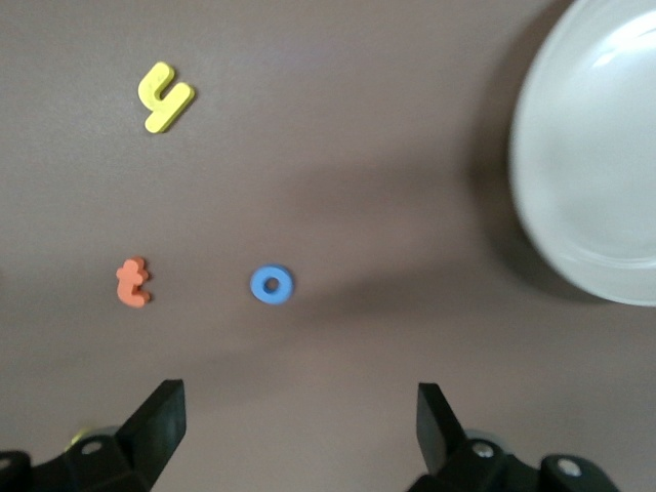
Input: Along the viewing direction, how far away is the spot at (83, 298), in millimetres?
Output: 255 millimetres from the camera.
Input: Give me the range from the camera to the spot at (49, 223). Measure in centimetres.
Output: Estimated at 24.1 centimetres.
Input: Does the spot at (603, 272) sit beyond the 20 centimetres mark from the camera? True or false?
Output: True
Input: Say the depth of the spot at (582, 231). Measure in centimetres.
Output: 24.1 centimetres or so.
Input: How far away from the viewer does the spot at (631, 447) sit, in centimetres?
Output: It's about 29.5 centimetres away.
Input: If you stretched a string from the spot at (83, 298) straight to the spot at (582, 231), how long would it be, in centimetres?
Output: Straight line: 31.7 centimetres.
